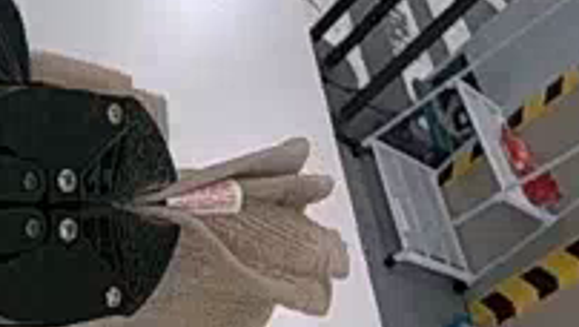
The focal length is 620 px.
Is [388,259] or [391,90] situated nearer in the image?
[388,259]

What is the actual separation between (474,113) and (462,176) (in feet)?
1.590

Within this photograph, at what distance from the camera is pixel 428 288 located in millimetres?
2167

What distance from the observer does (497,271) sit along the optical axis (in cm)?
219.9

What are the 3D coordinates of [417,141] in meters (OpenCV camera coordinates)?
(0.580, -0.097, 2.769)

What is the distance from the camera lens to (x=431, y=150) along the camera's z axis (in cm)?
276.0

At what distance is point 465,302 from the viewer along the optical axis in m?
2.267

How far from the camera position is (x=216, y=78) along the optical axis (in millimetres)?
581

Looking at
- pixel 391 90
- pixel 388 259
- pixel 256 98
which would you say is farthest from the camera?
pixel 391 90

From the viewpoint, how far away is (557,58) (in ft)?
7.555

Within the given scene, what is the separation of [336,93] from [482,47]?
0.694 m

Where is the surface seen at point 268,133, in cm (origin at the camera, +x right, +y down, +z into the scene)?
(-1.7, -2.7, 58.0)

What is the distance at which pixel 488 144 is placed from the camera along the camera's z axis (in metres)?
1.983

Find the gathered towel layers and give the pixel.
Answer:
(270, 239)

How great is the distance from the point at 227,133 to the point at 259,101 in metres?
0.069

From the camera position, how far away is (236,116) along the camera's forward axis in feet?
1.854

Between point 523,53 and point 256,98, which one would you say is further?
point 523,53

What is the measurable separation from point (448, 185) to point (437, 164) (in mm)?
172
